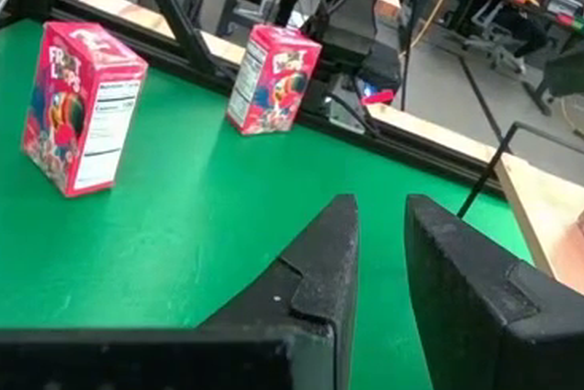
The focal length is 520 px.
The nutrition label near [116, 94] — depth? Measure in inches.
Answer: 15.4 inches.
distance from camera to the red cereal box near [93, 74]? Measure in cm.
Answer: 37.1 centimeters.
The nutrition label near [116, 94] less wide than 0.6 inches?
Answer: No.
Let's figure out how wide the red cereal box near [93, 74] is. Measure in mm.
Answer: 84 millimeters.
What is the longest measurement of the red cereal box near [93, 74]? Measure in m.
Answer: 0.135 meters.
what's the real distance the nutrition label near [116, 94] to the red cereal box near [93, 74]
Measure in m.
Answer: 0.026 meters.
